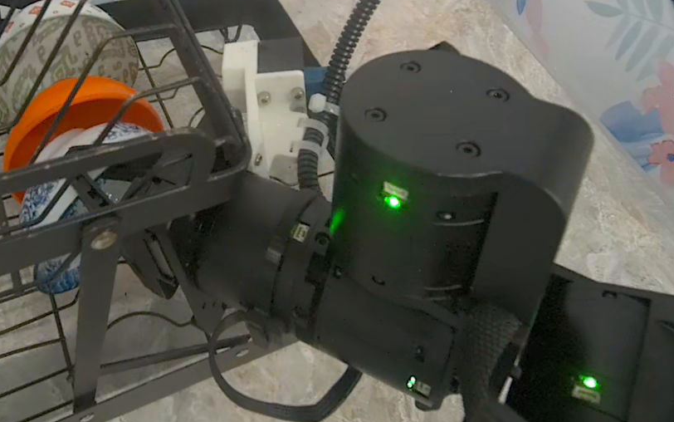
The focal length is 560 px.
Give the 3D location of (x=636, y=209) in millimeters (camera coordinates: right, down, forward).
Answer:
(275, -10, 632)

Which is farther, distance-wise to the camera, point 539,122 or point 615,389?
point 615,389

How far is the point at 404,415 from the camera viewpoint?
1.439 ft

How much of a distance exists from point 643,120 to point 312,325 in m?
0.62

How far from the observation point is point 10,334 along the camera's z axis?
0.35 metres

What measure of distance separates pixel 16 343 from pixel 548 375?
30.6 cm

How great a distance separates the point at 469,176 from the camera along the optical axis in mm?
159

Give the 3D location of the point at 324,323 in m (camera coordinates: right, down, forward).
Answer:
(-0.007, 0.039, 0.228)

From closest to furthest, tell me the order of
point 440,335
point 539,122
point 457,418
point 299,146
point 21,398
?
point 539,122 → point 440,335 → point 299,146 → point 21,398 → point 457,418

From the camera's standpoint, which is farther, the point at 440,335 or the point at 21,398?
the point at 21,398

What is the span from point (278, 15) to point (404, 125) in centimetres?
36.7

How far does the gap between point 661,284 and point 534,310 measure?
1.542 ft

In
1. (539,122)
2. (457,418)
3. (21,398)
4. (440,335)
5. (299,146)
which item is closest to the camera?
(539,122)

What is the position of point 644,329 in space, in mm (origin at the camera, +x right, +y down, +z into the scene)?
(95, 33, 220)

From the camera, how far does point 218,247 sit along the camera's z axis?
241 mm

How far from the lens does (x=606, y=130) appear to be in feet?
2.39

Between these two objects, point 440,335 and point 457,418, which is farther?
point 457,418

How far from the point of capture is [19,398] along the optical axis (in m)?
0.33

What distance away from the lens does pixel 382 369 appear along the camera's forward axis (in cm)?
22.8

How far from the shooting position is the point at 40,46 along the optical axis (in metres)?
0.34

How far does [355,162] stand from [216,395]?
0.27 meters

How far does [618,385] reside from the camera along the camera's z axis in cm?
21.2

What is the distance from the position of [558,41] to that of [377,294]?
2.210 ft
